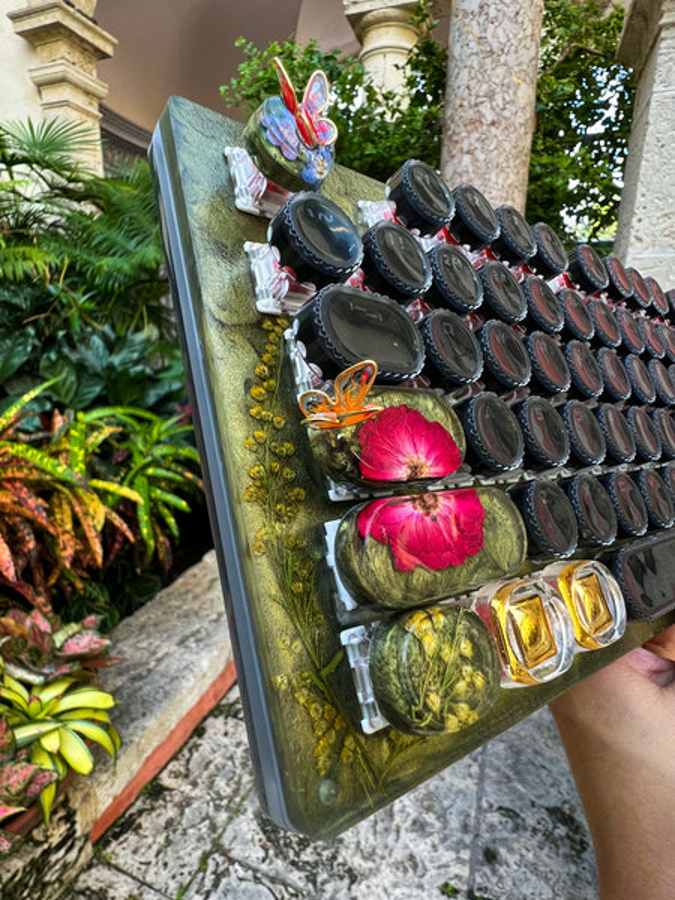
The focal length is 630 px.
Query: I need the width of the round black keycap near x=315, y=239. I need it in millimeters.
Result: 17 millimeters
